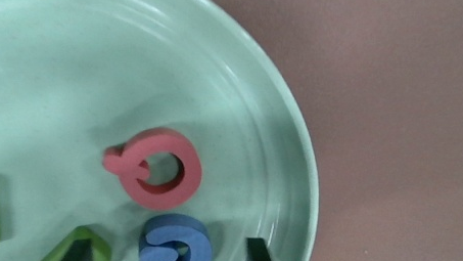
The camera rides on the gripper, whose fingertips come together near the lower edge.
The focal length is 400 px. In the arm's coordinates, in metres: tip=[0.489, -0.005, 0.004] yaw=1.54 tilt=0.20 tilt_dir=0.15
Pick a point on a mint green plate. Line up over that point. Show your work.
Mint green plate: pixel (22, 52)
Spot straight below the gripper: (168, 250)
Offset right in the picture ≈ -0.050 m
Offset up in the picture ≈ 0.085 m
Picture right, in the arm's axes = (cos(yaw), sin(yaw)) = (cos(1.54), sin(1.54)) = (0.031, 1.000)
Picture up, in the arm's axes = (-sin(yaw), cos(yaw)) = (-1.000, 0.031)
Move = offset right × picture right + offset up × picture up = -0.050 × (0.031, 1.000) + 0.085 × (-1.000, 0.031) = (-0.087, -0.047) m
New position = tip + move = (0.489, -0.005) + (-0.087, -0.047) = (0.402, -0.052) m
Distance to move = √((-0.087)² + (-0.047)²) = 0.099 m
Lined up already (within 0.02 m)? 0.099 ≥ 0.02, so no
